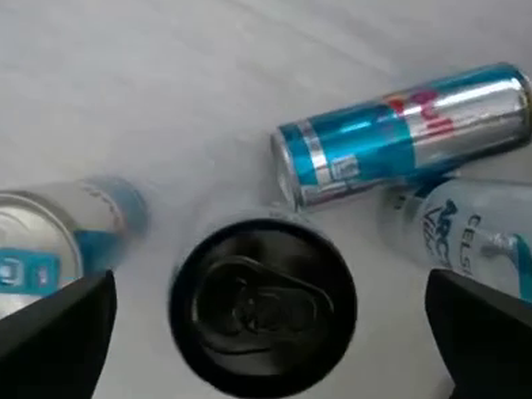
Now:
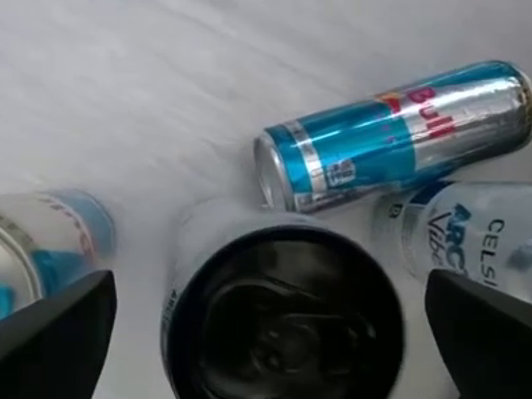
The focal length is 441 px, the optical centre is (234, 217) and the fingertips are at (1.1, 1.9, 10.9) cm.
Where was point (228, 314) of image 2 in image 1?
[215, 285]
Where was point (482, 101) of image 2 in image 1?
[482, 103]
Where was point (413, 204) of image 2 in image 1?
[415, 197]
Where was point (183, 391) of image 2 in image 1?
[181, 340]
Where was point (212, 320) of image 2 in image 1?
[204, 289]
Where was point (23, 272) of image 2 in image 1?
[67, 247]
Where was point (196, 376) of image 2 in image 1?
[192, 329]
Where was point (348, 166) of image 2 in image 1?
[351, 162]
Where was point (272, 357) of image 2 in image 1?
[250, 319]
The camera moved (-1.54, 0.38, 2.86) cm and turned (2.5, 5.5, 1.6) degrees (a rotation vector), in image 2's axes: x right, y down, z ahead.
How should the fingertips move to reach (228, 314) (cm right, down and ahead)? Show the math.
Match in image 1: (215, 285)
Lens distortion: small
With the camera's turn undone = (215, 285) rotated by (-2.5, -5.5, -1.6) degrees = (174, 307)
Parallax in x = 174 - 228 = -54 px
Pixels from centre = 174 - 234 = -60 px
Depth = (focal length * move right - pixels from centre * move ahead) / parallax = (441 * (-1.54) - (-60) * 2.86) / (-54) = (-679.14 - (-171.6)) / (-54) = -507.54 / (-54) = 9.4 cm
Right of the camera = (x - centre x) * depth / focal length = (228 - 234) * 9.4 / 441 = -0.1 cm
Down from the camera = (y - centre y) * depth / focal length = (314 - 217) * 9.4 / 441 = 2.1 cm
From the fingertips = (right, down, depth) - fingertips = (-0.1, 2.1, 9.4) - (1.1, 1.9, 10.9) = (-1.2, 0.2, -1.5) cm
Would closing now pinch that exact spot? yes
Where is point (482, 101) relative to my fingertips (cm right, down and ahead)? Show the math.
Match in image 1: (482, 103)
Lens distortion: small
With the camera's turn undone = (482, 103) rotated by (-2.5, -5.5, -1.6) degrees = (424, 122)
Parallax in x = 424 - 482 = -58 px
Pixels from centre = 424 - 234 = 190 px
Depth = (focal length * move right - pixels from centre * move ahead) / parallax = (441 * (-1.54) - 190 * 2.86) / (-58) = (-679.14 - 543.4) / (-58) = -1222.54 / (-58) = 21.1 cm
Right of the camera = (x - centre x) * depth / focal length = (482 - 234) * 21.1 / 441 = 11.9 cm
Down from the camera = (y - centre y) * depth / focal length = (101 - 217) * 21.1 / 441 = -5.6 cm
From the fingertips = (right, down, depth) - fingertips = (11.9, -5.6, 21.1) - (1.1, 1.9, 10.9) = (10.8, -7.5, 10.2) cm
Would closing now pinch that exact spot? no
